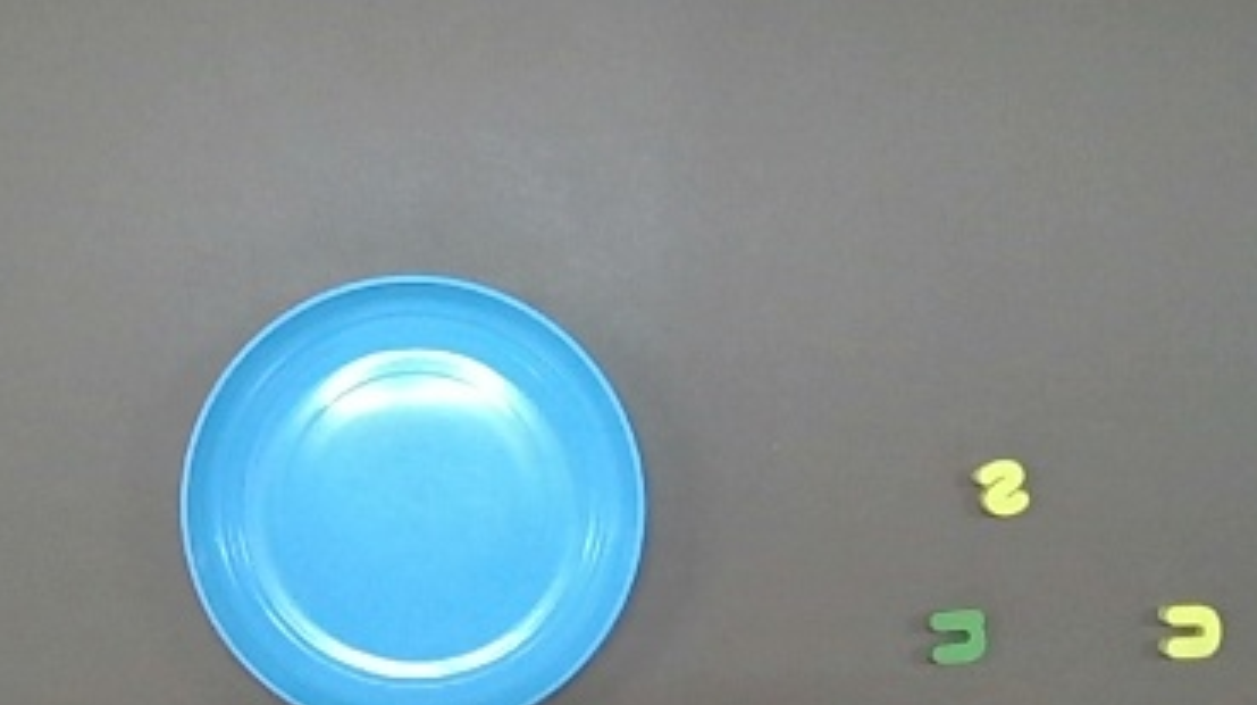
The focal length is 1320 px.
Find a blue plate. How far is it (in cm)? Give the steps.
Location: (413, 512)
Edges: (182, 507), (645, 507)
Size in the image = 645 − 182 = 463 px
Physical size ≈ 19.8 cm
Depth = focal length × physical size / size in the image = 1320 × 19.8 / 463 = 56.4 cm
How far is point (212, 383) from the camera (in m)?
0.588
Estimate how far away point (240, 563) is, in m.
0.577
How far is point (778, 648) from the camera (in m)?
0.587
